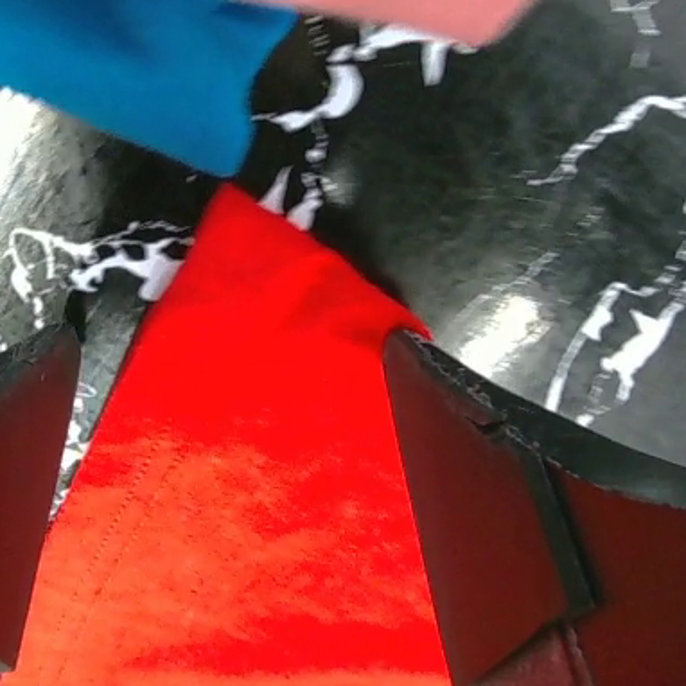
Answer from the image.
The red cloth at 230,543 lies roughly 6 cm from the fingertips.
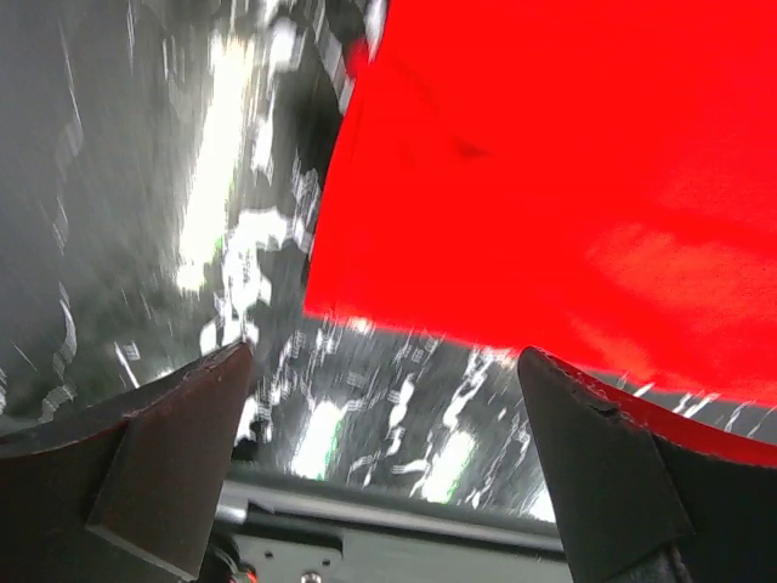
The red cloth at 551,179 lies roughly 13 cm from the fingertips.
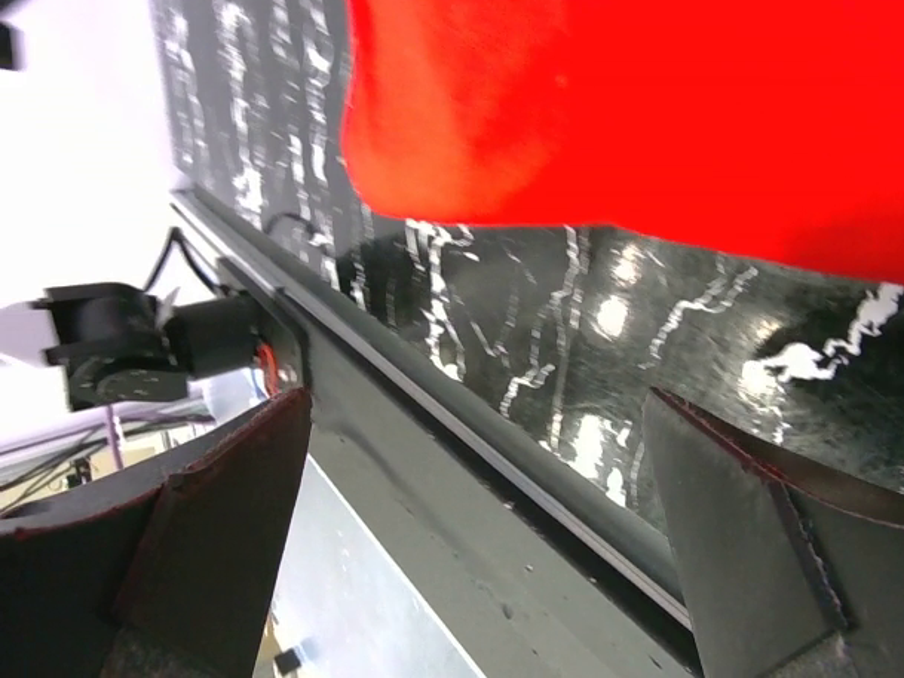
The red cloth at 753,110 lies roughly 10 cm from the fingertips.
